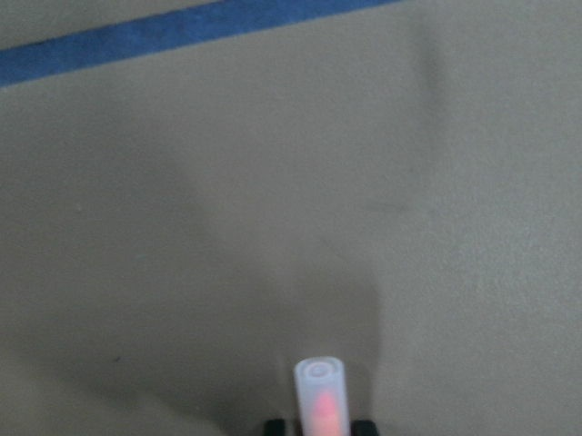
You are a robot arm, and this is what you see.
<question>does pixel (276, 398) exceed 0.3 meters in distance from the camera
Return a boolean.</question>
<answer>false</answer>
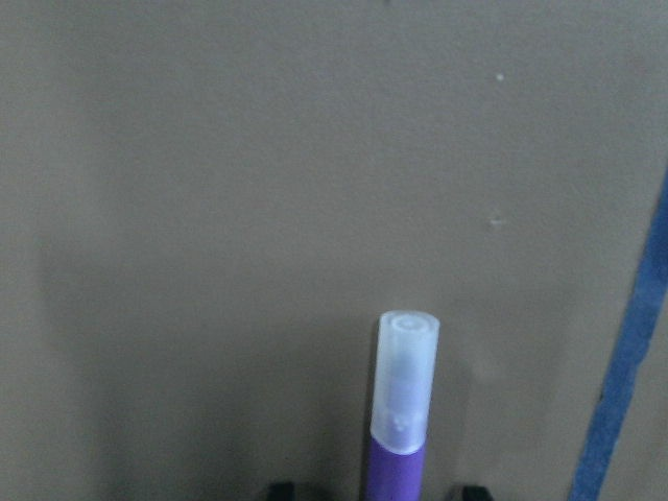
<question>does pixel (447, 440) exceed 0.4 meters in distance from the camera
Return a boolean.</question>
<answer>false</answer>
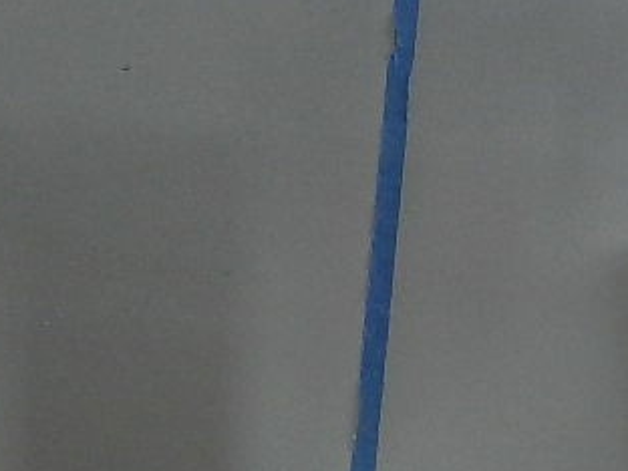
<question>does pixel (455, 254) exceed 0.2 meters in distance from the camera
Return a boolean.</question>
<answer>true</answer>
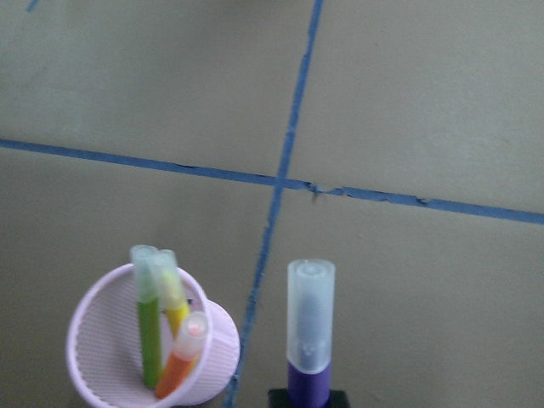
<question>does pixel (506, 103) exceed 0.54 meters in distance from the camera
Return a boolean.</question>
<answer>false</answer>
